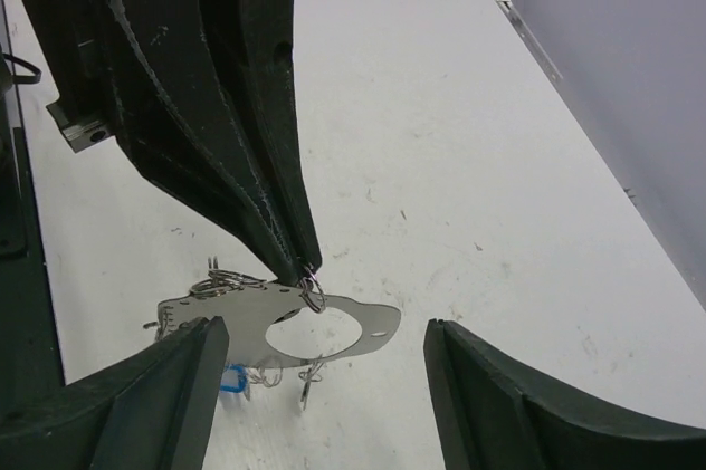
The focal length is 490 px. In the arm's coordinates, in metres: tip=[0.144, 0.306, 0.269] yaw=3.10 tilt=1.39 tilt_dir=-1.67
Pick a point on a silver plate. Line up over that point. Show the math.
Silver plate: at (258, 304)
Going straight down, the gripper lands at: (234, 454)
Gap right in the image: about -0.015 m, after correcting for the viewing angle (in raw pixels, the point is right of the landing spot)
Gap up in the image: about 0.024 m
Image right, in the arm's axes = (cos(yaw), sin(yaw)) = (cos(3.10), sin(3.10)) = (-0.999, 0.042)
Image up, in the arm's axes = (-sin(yaw), cos(yaw)) = (-0.042, -0.999)
Move = gap right * image right + gap up * image up = -0.015 * (-0.999, 0.042) + 0.024 * (-0.042, -0.999) = (0.014, -0.025) m
New position = tip + move = (0.144, 0.306) + (0.014, -0.025) = (0.158, 0.281) m
Distance to move = sqrt(0.014^2 + (-0.025)^2) = 0.029 m
Lined up already (within 0.02 m)? 0.029 >= 0.02, so no
